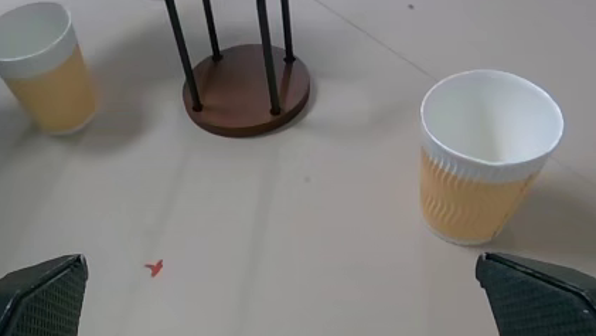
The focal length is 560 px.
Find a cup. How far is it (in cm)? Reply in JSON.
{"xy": [493, 128], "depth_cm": 32.9}
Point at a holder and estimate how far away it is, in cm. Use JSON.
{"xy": [228, 99], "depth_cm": 44.2}
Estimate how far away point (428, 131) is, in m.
0.300
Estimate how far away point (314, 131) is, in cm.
41.8
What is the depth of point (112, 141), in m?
0.444
